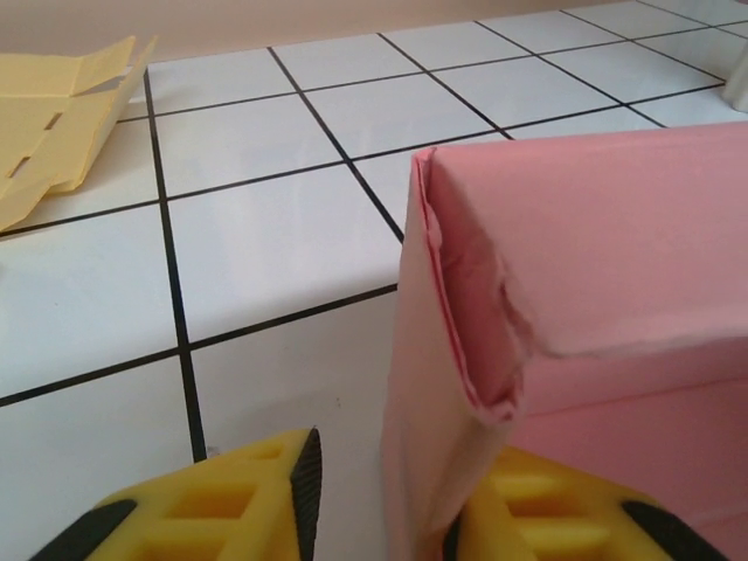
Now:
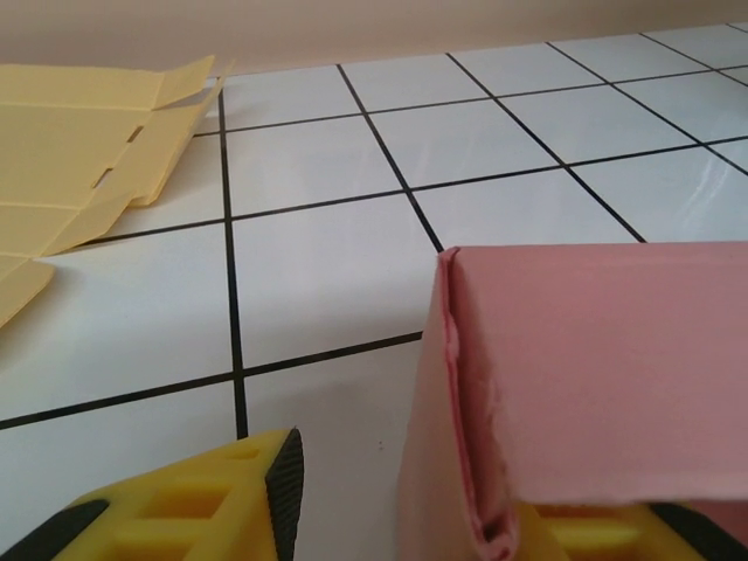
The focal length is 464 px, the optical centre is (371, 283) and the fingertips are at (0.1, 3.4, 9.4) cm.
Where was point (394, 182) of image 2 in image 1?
[334, 154]
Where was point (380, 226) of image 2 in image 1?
[325, 195]
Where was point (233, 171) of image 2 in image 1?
[165, 153]
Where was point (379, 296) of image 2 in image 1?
[329, 261]
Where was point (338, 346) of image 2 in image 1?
[288, 312]
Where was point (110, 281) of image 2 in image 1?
[34, 270]
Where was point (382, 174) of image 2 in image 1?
[323, 147]
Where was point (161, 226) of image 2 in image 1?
[88, 211]
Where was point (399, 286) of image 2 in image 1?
[348, 251]
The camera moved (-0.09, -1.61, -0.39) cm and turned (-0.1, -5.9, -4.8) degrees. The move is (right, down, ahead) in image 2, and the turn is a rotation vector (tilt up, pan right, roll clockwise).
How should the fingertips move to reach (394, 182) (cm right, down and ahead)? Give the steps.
Same point in image 1: (334, 154)
Lens distortion: small
With the camera's turn undone = (334, 154) rotated by (0.1, 5.9, 4.8) degrees = (393, 153)
Shift in y = 153 - 182 = -29 px
Pixels from centre = 153 - 283 = -130 px
Depth = (focal length * move down - pixels from centre * move ahead) / shift = (464 * (-1.61) - (-130) * (-0.39)) / (-29) = (-747.04 - 50.7) / (-29) = -797.74 / (-29) = 27.5 cm
Right of the camera = (x - centre x) * depth / focal length = (394 - 371) * 27.5 / 464 = 1.4 cm
Down from the camera = (y - centre y) * depth / focal length = (182 - 283) * 27.5 / 464 = -6.0 cm
From the fingertips = (right, down, depth) - fingertips = (1.4, -6.0, 27.5) - (0.1, 3.4, 9.4) = (1.3, -9.4, 18.1) cm
Between the fingers? no
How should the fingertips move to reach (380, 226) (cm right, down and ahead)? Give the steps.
Same point in image 1: (325, 195)
Lens distortion: small
With the camera's turn undone = (325, 195) rotated by (0.1, 5.9, 4.8) degrees = (380, 193)
Shift in y = 193 - 226 = -33 px
Pixels from centre = 193 - 283 = -90 px
Depth = (focal length * move down - pixels from centre * move ahead) / shift = (464 * (-1.61) - (-90) * (-0.39)) / (-33) = (-747.04 - 35.1) / (-33) = -782.14 / (-33) = 23.7 cm
Right of the camera = (x - centre x) * depth / focal length = (380 - 371) * 23.7 / 464 = 0.5 cm
Down from the camera = (y - centre y) * depth / focal length = (226 - 283) * 23.7 / 464 = -2.9 cm
From the fingertips = (right, down, depth) - fingertips = (0.5, -2.9, 23.7) - (0.1, 3.4, 9.4) = (0.4, -6.3, 14.3) cm
Between the fingers? no
